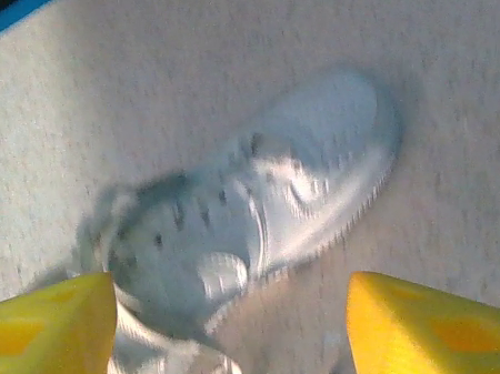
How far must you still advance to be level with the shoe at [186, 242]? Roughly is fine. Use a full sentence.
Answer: Depth-wise, along the approach, the shoe at [186, 242] lies in front of the fingers by 9 centimeters.
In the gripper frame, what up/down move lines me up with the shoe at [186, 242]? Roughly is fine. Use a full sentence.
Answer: The up/down move of the end effector in its own frame that lines it up with the shoe at [186, 242] is 6 centimeters down.
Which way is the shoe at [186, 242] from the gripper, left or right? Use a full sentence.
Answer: To reach the shoe at [186, 242], the hand has to go left.
